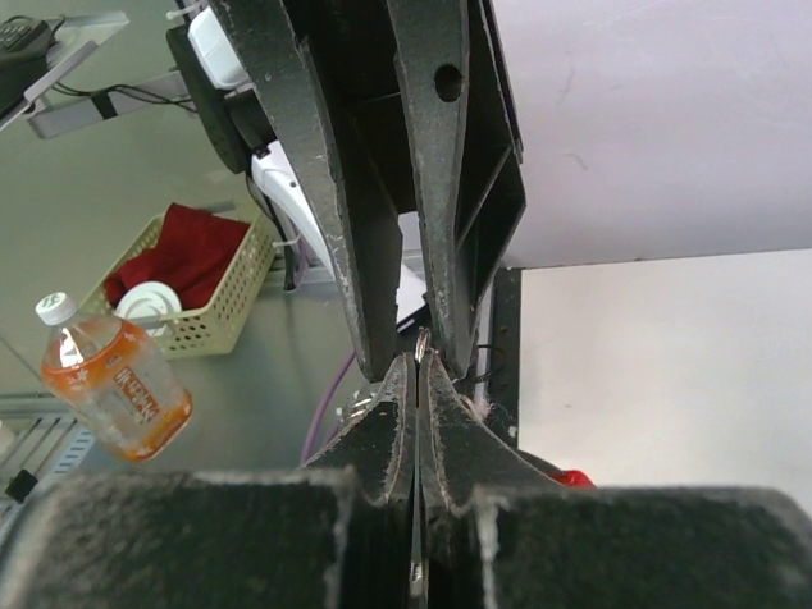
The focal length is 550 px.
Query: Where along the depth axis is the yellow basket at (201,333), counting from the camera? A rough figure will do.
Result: Its depth is about 0.70 m.
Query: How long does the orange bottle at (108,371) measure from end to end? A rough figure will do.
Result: I'd say 0.20 m.
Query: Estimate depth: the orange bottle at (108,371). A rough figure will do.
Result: Looks like 0.54 m.
